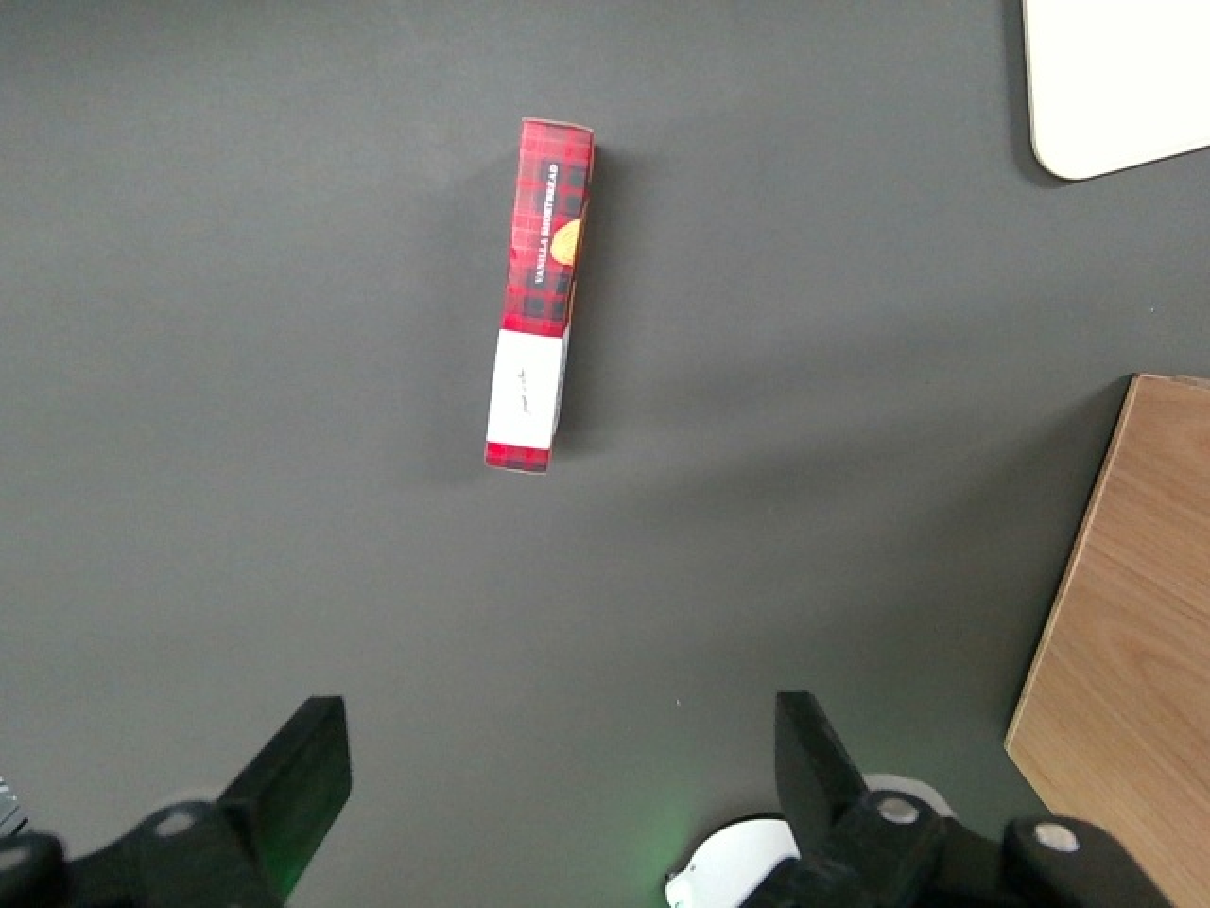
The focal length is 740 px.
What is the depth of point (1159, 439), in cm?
53.0
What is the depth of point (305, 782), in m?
0.127
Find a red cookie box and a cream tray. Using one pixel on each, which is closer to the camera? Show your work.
Red cookie box: at (539, 296), depth ≈ 44.5 cm
Cream tray: at (1116, 78), depth ≈ 49.4 cm
Depths: 44.5 < 49.4
Closer: red cookie box
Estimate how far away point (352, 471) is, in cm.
58.8
